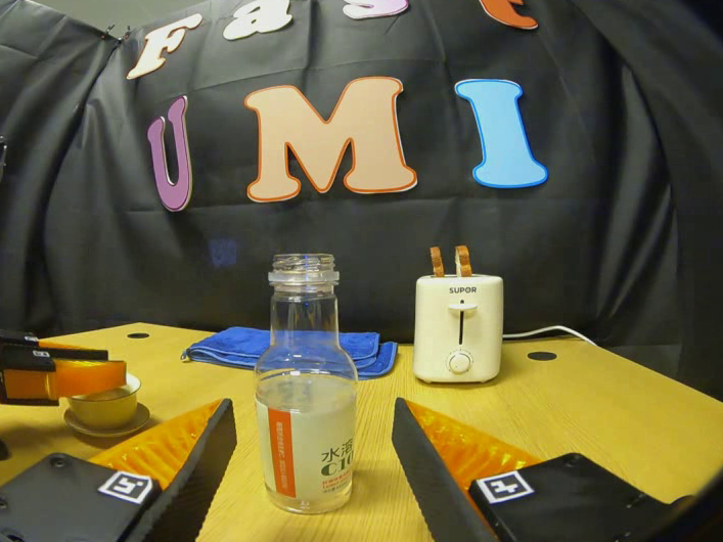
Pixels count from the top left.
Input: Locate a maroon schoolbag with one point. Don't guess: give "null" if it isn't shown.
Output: null
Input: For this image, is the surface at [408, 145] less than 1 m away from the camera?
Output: Yep
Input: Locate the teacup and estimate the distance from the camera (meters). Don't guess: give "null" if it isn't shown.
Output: [106, 406], 0.208 m
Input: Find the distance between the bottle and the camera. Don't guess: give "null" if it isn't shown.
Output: 0.160 m.
